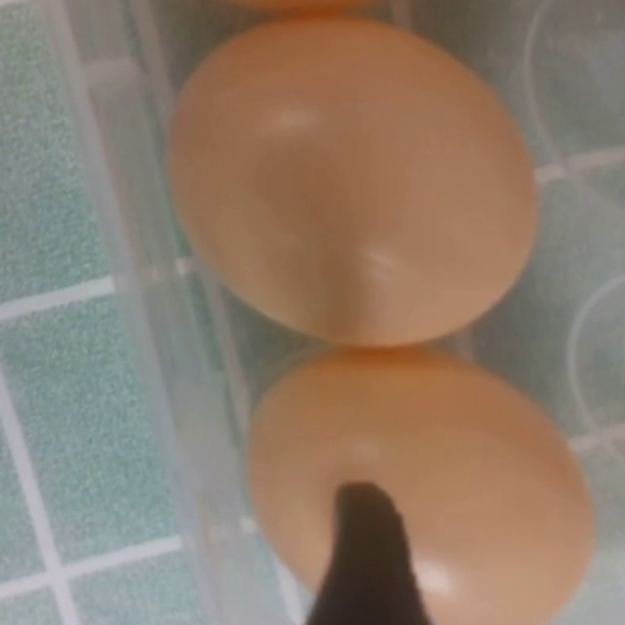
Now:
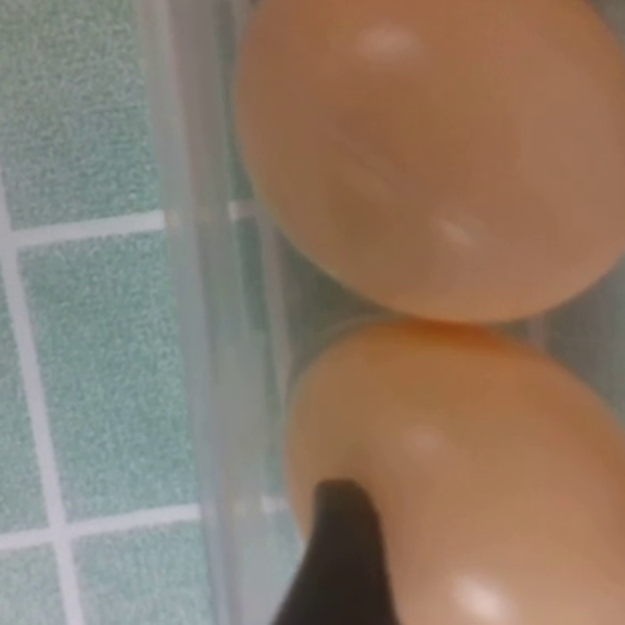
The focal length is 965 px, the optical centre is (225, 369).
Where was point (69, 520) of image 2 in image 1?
[64, 562]
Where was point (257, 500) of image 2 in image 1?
[233, 524]
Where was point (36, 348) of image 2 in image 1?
[16, 411]
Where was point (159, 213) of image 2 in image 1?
[110, 278]
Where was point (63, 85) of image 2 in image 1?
[12, 175]
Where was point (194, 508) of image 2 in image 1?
[177, 539]
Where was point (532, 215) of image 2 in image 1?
[427, 253]
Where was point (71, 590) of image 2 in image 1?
out of view
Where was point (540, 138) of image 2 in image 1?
[425, 188]
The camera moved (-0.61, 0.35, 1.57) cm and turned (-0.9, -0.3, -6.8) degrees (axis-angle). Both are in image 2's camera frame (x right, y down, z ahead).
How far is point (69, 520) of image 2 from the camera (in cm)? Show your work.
Match in image 1: (64, 562)
Lens distortion: small
With the camera's turn undone = (64, 562) rotated by (0.9, 0.3, 6.8) degrees = (49, 526)
Parallax in x = 49 − 69 = -20 px
Pixels from centre = 49 − 225 = -176 px
Depth = (focal length × move right − pixels from centre × move ahead) / parallax = (965 × (-0.61) − (-176) × 1.57) / (-20) = (-588.65 − (-276.32)) / (-20) = -312.33 / (-20) = 15.6 cm
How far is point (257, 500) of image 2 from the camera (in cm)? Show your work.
Match in image 1: (233, 524)
Lens distortion: small
With the camera's turn undone = (233, 524) rotated by (0.9, 0.3, 6.8) degrees = (221, 509)
Parallax in x = 221 − 257 = -36 px
Pixels from centre = 221 − 225 = -4 px
Depth = (focal length × move right − pixels from centre × move ahead) / parallax = (965 × (-0.61) − (-4) × 1.57) / (-36) = (-588.65 − (-6.28)) / (-36) = -582.37 / (-36) = 16.2 cm
